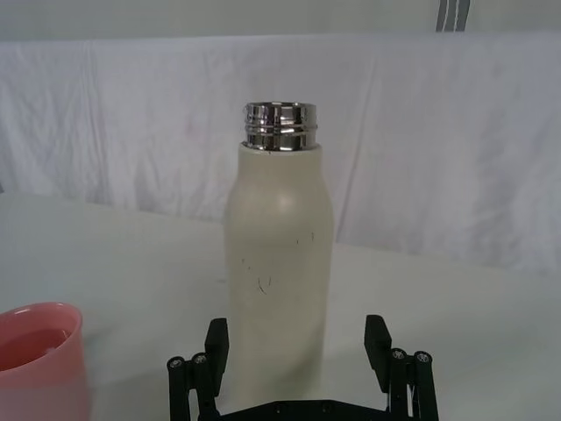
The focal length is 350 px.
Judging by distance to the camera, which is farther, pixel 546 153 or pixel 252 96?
pixel 252 96

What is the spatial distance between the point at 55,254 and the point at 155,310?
239mm

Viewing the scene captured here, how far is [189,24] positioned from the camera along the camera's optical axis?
71.0cm

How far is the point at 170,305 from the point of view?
0.404 metres

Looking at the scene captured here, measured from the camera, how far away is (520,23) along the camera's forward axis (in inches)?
22.12

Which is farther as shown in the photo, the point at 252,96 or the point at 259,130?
the point at 252,96

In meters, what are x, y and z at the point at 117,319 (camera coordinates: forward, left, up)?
(0.377, 0.184, -0.114)

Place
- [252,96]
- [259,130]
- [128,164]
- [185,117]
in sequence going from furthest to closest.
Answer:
[128,164] → [185,117] → [252,96] → [259,130]

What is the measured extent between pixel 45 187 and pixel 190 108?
450 mm

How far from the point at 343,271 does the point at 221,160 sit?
11.81 inches

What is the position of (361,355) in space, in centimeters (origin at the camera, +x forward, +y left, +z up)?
(33.2, -7.5, -13.5)

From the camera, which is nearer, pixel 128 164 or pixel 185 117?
pixel 185 117

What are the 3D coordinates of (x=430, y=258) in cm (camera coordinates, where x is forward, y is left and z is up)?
(53.0, -22.6, -6.5)

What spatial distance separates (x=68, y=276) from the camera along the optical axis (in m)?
0.462

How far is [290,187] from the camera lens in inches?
6.96

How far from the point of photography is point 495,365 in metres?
0.319

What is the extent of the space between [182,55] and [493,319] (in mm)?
598

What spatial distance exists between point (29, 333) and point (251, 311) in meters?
0.177

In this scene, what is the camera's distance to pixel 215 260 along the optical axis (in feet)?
1.697

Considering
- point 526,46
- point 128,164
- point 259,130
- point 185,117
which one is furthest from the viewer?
point 128,164

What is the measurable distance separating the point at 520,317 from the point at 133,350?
419 mm

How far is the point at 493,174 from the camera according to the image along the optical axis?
485 millimetres

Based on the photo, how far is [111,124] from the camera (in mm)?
679
